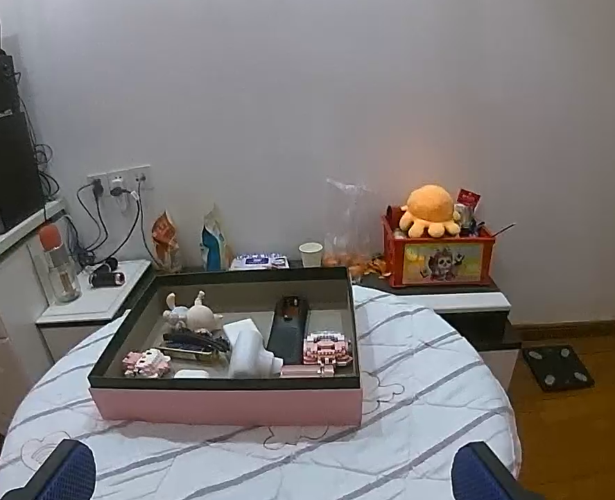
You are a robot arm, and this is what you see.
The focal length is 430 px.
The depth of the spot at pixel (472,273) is 1.26 metres.
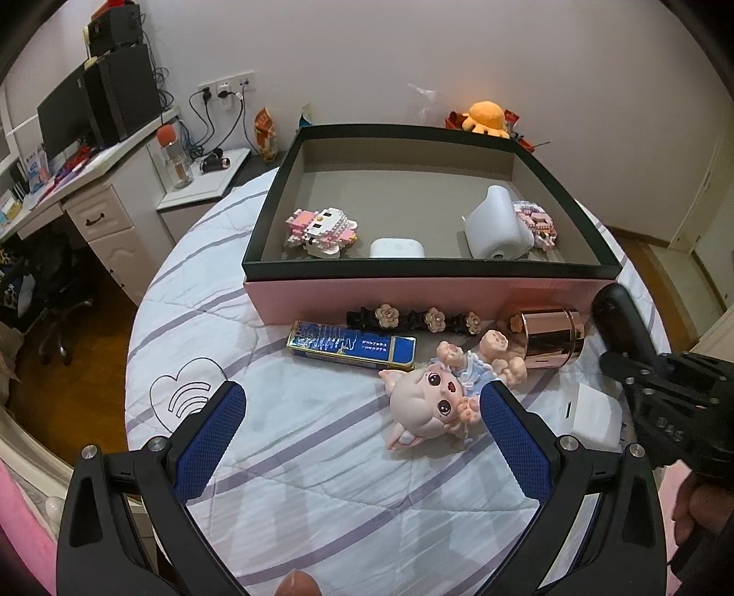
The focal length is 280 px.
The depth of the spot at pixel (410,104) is 0.86 metres.
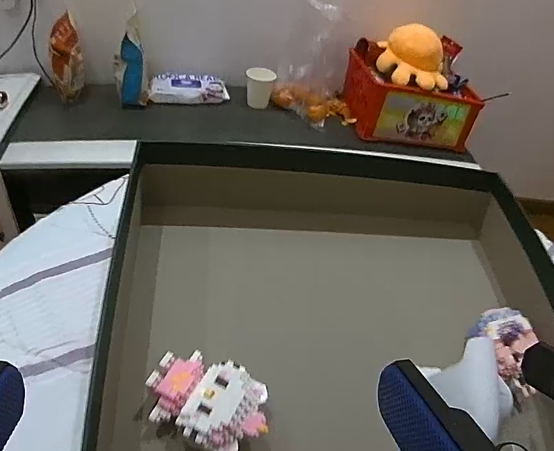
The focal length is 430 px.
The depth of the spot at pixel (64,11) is 0.88 metres.
